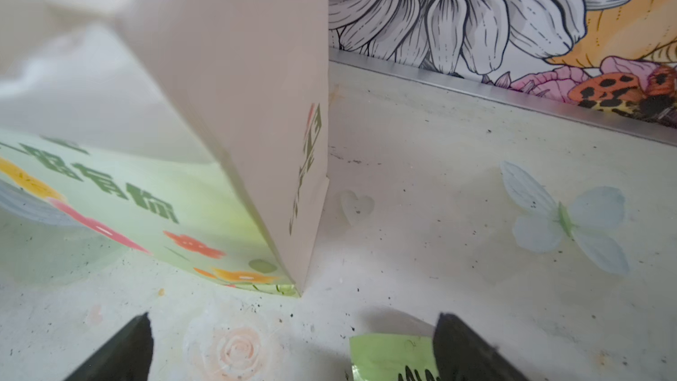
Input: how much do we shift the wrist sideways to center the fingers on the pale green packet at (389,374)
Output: 6.8 centimetres right
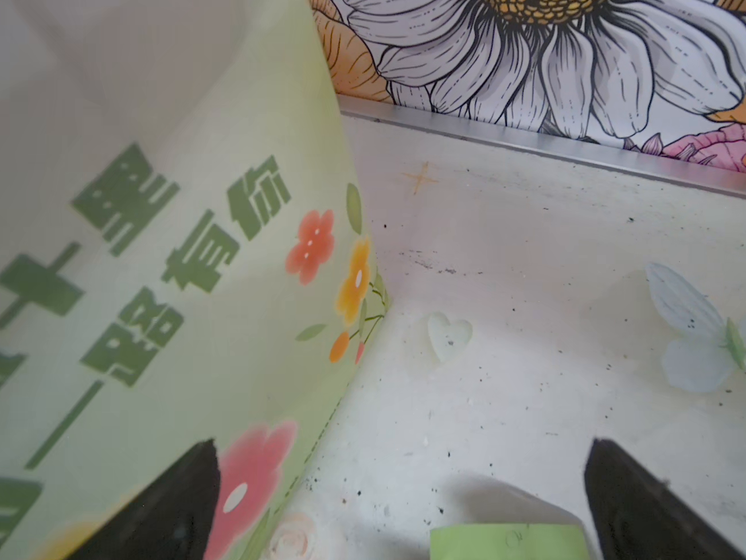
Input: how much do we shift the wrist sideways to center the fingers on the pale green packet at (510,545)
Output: 5.8 centimetres right
